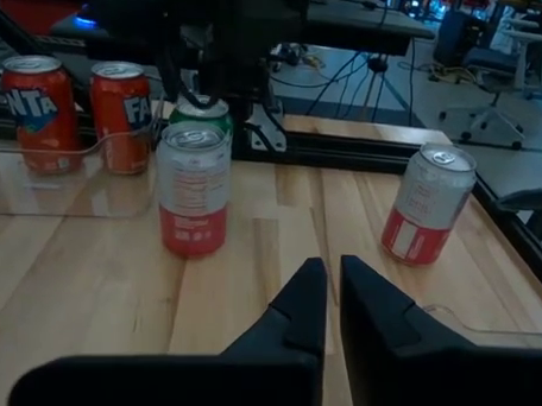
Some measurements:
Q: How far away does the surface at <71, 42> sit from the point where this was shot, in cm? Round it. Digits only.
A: 78
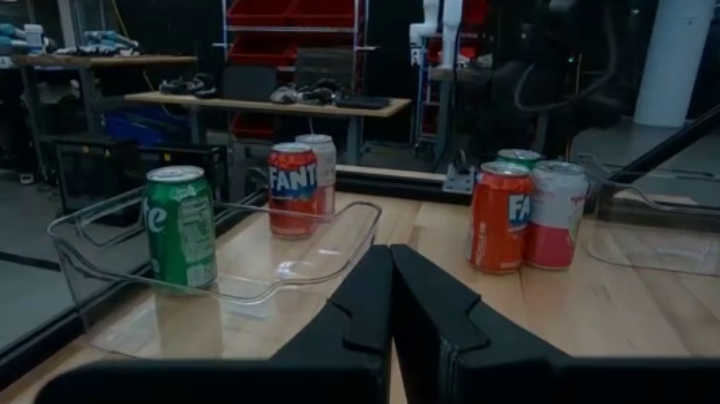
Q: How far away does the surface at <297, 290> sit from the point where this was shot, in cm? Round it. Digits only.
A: 47
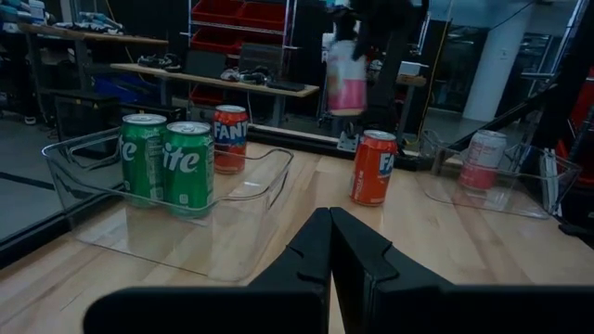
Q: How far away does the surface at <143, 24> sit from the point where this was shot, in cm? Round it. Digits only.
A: 396
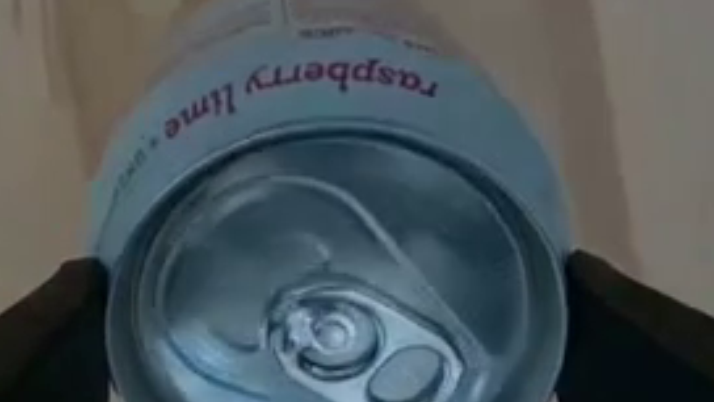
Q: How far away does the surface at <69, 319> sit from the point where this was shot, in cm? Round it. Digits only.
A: 9
